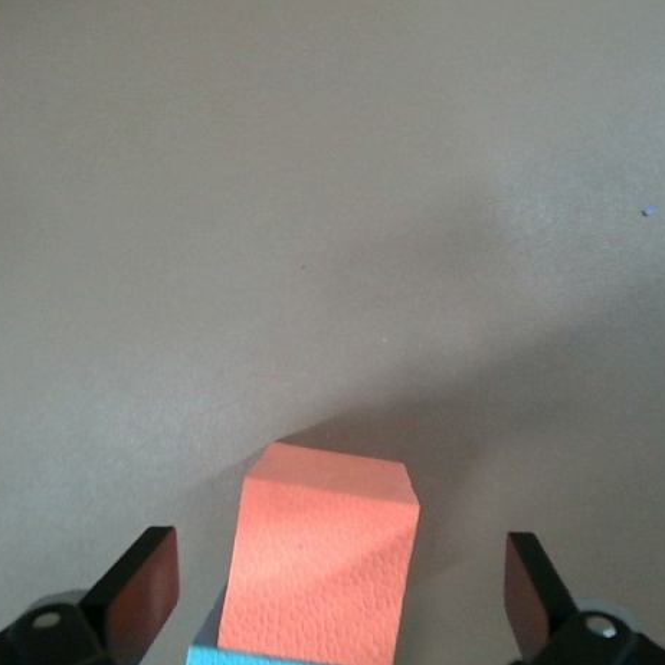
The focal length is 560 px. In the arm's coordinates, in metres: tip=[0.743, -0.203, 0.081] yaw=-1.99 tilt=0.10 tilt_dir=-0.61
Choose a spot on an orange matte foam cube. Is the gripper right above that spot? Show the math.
Orange matte foam cube: pixel (326, 517)
Spot straight below the gripper: (345, 536)
Offset right in the image ≈ -0.007 m
Offset up in the image ≈ 0.007 m
Image right, in the arm's axes = (cos(yaw), sin(yaw)) = (cos(-1.99), sin(-1.99)) = (-0.407, -0.913)
Image up, in the arm's axes = (-sin(yaw), cos(yaw)) = (0.913, -0.407)
Move = offset right × image right + offset up × image up = -0.007 × (-0.407, -0.913) + 0.007 × (0.913, -0.407) = (0.009, 0.004) m
New position = tip + move = (0.743, -0.203) + (0.009, 0.004) = (0.752, -0.199) m
Distance to move = √(0.009² + 0.004²) = 0.010 m
Lined up (within 0.02 m)? 0.010 < 0.02, so yes
